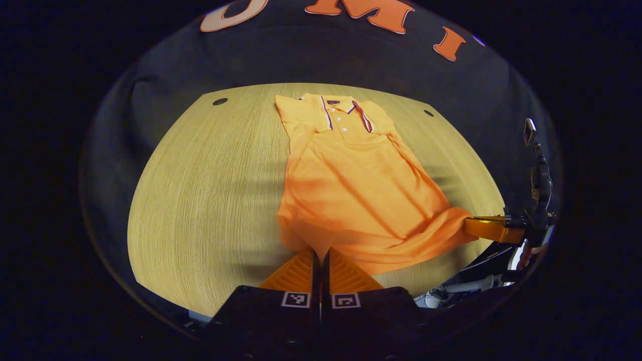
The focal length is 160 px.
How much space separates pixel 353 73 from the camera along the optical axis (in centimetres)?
46.1

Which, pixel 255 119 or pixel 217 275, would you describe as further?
pixel 255 119

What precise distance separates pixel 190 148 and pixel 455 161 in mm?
701

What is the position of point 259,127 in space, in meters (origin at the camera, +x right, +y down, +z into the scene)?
(-0.138, -0.145, 0.324)

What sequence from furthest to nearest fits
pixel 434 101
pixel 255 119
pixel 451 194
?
1. pixel 434 101
2. pixel 255 119
3. pixel 451 194

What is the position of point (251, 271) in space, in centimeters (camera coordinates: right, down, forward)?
(-9.1, 13.0, 16.7)

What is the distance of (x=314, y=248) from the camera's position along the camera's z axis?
14.6 centimetres

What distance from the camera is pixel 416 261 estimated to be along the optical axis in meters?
0.181

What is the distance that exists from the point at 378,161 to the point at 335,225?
0.171m

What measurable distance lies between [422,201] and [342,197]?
0.487 ft

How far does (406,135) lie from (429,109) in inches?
16.44

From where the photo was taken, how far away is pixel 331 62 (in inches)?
16.86

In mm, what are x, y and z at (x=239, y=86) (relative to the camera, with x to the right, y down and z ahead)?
(-326, -444, 470)

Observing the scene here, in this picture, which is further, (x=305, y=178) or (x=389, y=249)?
(x=305, y=178)

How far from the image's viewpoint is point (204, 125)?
32.2 centimetres

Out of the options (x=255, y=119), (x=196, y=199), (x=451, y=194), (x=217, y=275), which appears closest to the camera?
(x=217, y=275)

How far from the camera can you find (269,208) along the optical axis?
0.731ft

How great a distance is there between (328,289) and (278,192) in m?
0.183

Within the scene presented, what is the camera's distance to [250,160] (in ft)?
0.881

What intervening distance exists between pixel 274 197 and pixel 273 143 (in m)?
0.131

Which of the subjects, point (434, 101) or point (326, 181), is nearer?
point (326, 181)

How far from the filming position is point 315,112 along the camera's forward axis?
37.0 cm

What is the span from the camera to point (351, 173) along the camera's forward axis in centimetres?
26.7
